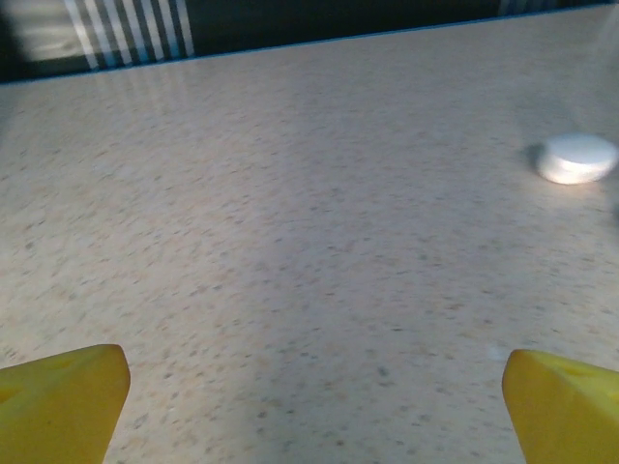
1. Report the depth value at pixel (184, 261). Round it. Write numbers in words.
twenty-four centimetres
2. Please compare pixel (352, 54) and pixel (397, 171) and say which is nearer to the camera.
pixel (397, 171)
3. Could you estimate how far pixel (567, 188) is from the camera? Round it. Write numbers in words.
thirty centimetres
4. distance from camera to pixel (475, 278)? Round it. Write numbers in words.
twenty-four centimetres
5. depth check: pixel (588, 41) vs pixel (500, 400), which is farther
pixel (588, 41)
